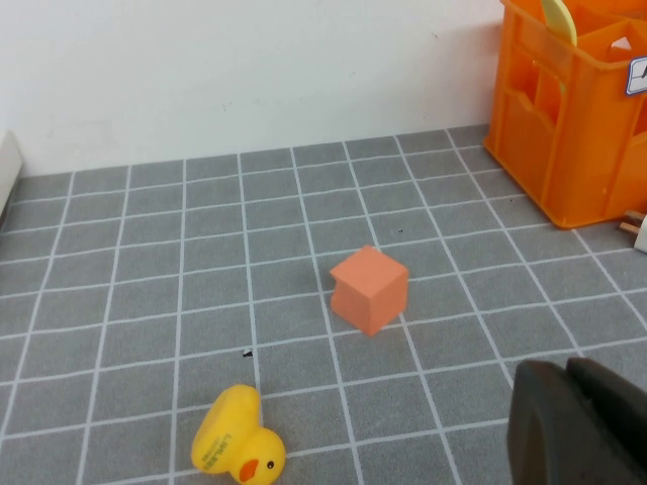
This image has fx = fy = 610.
Input: Give me the depth of the orange cube. [inches] Leave out the unit.
Output: 14.7
Input: The orange cube less wide than 5 inches?
Output: Yes
